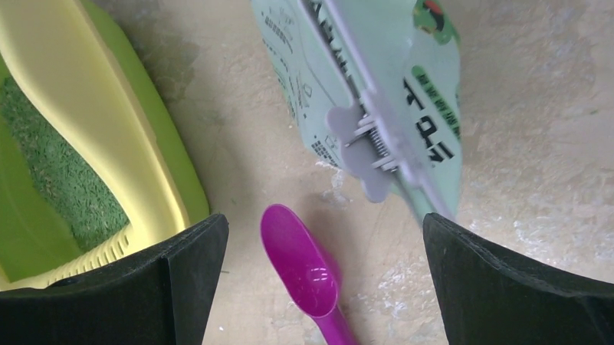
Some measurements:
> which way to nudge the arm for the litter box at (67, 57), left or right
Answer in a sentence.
Relative to the gripper, the litter box is on the left.
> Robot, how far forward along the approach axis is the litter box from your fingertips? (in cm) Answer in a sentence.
The approach-axis offset between the TCP and the litter box is 18.8 cm.
